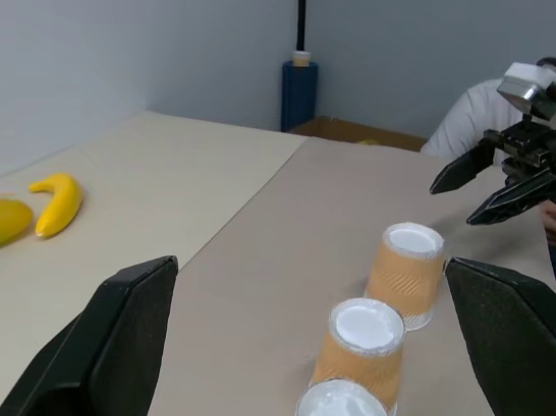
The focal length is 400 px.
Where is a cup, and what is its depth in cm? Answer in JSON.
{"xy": [405, 272], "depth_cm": 34.4}
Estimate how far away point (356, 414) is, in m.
0.21
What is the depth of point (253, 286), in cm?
42.3
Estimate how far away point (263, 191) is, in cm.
60.0
